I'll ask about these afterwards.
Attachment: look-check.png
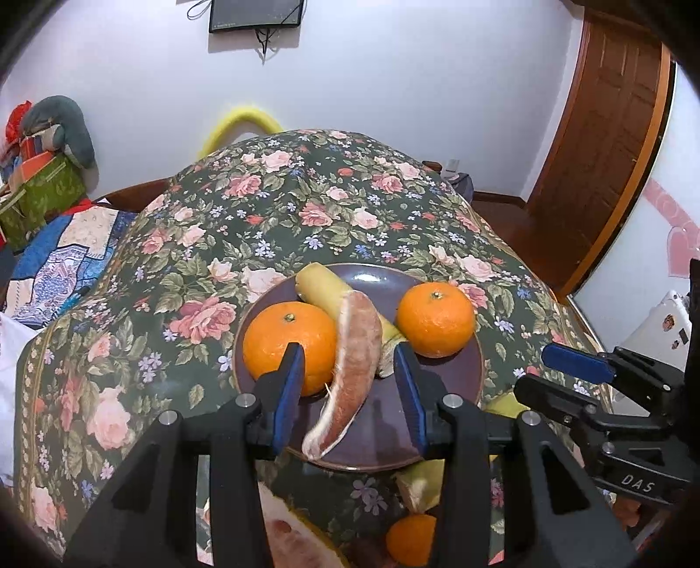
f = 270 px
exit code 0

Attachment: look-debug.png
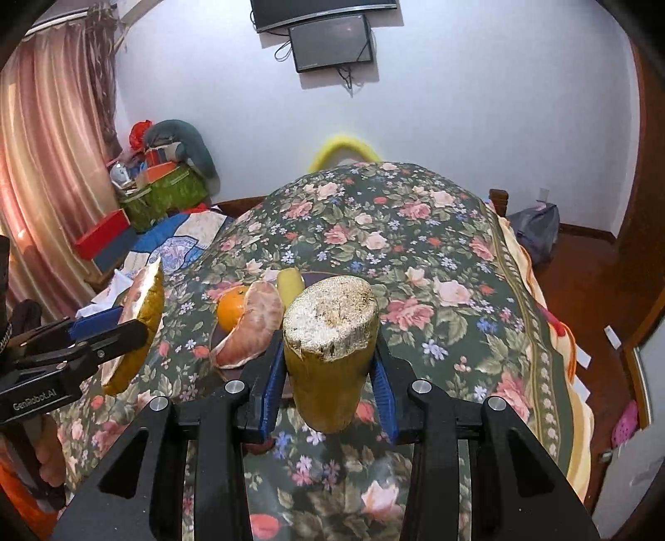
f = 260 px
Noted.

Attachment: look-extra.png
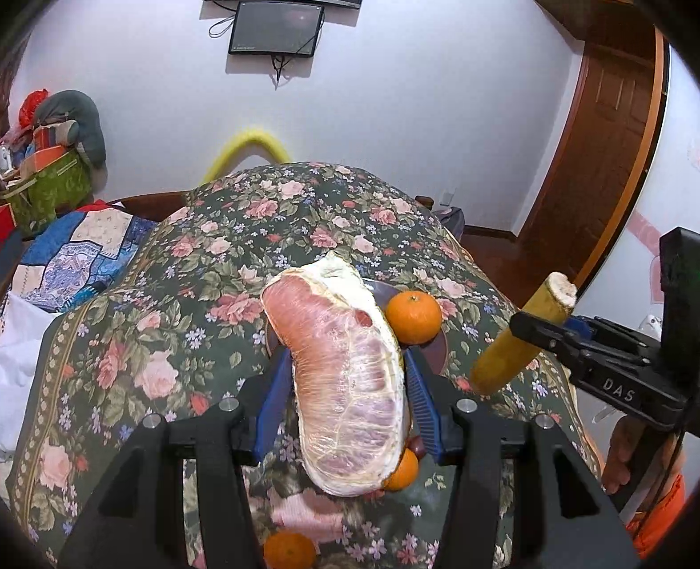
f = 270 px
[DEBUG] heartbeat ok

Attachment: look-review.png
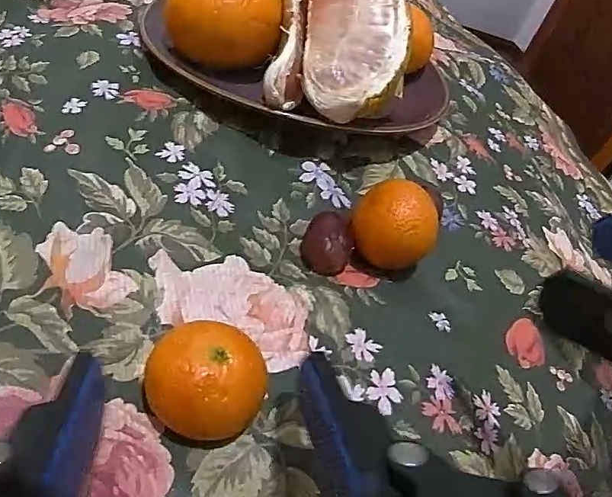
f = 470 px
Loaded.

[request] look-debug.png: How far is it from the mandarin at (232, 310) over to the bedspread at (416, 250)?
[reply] ~27.8 cm
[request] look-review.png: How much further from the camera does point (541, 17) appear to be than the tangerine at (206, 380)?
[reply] ~183.9 cm
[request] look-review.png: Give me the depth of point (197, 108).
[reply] ~21.7 cm
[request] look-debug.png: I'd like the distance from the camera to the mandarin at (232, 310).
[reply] ~26.2 cm
